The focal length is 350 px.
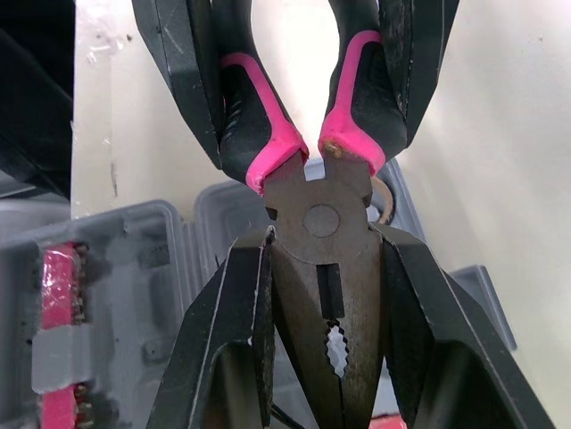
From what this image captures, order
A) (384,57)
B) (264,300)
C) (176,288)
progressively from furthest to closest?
(176,288) > (384,57) > (264,300)

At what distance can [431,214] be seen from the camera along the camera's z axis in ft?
0.67

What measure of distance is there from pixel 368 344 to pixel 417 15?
0.227 feet

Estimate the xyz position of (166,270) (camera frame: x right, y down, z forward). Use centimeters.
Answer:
(-6.7, 3.1, 19.7)

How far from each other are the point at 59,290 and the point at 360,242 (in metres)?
0.19

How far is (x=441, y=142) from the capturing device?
22.0cm

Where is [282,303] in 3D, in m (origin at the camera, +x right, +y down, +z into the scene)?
(-0.001, 0.019, 0.075)

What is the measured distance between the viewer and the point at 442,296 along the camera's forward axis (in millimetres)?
62

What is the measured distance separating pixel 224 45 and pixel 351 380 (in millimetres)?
87

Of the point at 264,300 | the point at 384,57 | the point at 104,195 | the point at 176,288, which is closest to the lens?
the point at 264,300

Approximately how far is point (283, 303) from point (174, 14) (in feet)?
0.21

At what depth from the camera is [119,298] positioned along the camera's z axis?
0.20 metres

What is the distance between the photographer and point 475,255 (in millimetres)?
195

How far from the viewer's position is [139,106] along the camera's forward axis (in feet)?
0.82

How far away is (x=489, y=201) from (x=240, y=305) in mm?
194

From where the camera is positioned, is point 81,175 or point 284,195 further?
point 81,175

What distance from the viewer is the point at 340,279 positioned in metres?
0.07

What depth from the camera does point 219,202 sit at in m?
0.20

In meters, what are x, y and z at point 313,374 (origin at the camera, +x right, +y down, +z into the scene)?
(0.006, 0.033, 0.071)

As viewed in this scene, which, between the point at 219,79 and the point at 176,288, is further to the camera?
the point at 176,288

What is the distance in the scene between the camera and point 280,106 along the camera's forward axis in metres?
0.09

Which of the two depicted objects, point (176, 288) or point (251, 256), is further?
point (176, 288)

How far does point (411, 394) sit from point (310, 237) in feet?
0.12
